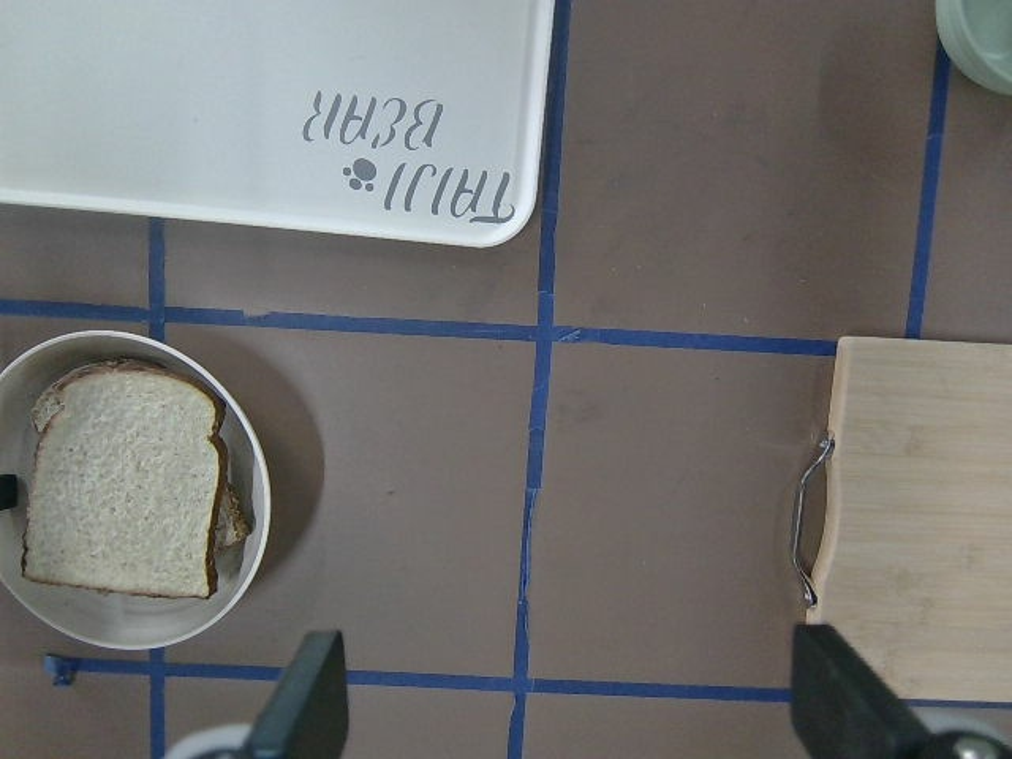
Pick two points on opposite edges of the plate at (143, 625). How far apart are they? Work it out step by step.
Actual size ~ 20.0 cm
Edge pixels: (135, 336), (135, 650)
Size in pixels = 650 - 336 = 314 px
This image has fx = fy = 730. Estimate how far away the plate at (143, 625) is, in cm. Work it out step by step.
Depth = focal length * actual size / size in pixels = 730 * 20.0 / 314 = 46.5 cm
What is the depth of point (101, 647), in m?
0.49
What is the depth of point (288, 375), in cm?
46.9
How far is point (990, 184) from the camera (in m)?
0.46
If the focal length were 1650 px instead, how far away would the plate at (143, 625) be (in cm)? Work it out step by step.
Depth = focal length * actual size / size in pixels = 1650 * 20.0 / 314 = 105.1 cm
